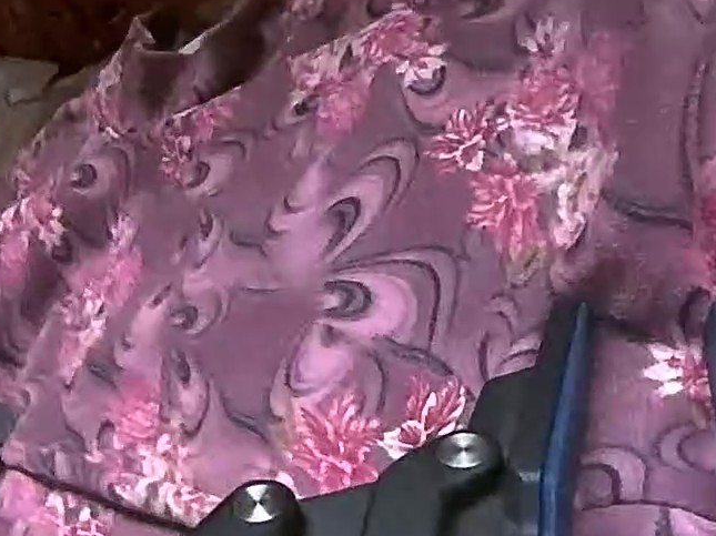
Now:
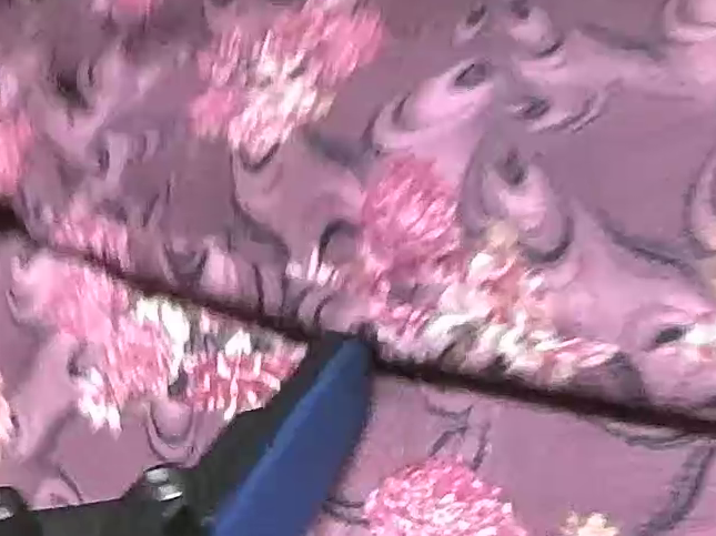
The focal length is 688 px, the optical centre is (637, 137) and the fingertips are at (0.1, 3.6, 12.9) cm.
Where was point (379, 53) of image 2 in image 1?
[136, 284]
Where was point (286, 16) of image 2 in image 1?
[101, 261]
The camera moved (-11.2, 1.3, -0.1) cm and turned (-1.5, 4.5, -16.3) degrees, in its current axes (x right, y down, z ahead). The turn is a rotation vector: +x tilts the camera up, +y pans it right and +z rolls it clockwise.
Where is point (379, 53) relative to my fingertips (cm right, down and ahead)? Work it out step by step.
Match in image 1: (136, 284)
Lens distortion: too large to triangulate
Estimated depth ≈ 15.5 cm
Right of the camera ≈ -6.2 cm
Down from the camera ≈ -2.0 cm
From the fingertips = (right, down, depth) - fingertips = (-6.2, -2.0, 15.5) - (0.1, 3.6, 12.9) = (-6.3, -5.6, 2.6) cm
Between the fingers? no
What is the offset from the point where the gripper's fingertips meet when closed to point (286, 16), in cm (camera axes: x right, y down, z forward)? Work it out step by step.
Match in image 1: (101, 261)
Lens distortion: too large to triangulate
Estimated depth ≈ 17.0 cm
Right of the camera ≈ -9.7 cm
Down from the camera ≈ -3.4 cm
From the fingertips = (right, down, depth) - fingertips = (-9.7, -3.4, 17.0) - (0.1, 3.6, 12.9) = (-9.8, -7.0, 4.1) cm
Between the fingers? no
